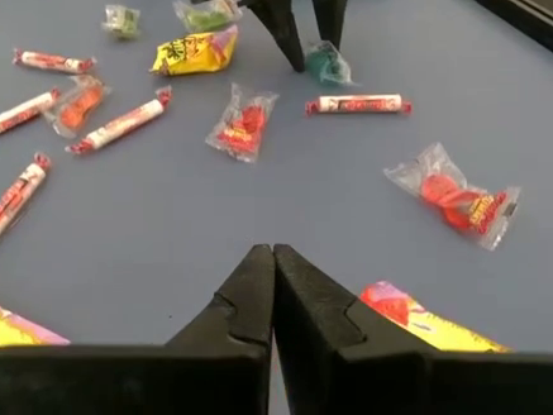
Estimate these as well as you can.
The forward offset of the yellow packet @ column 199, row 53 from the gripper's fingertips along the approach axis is 27.7 cm.
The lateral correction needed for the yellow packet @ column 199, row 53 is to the left.
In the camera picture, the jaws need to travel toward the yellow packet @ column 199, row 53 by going up.
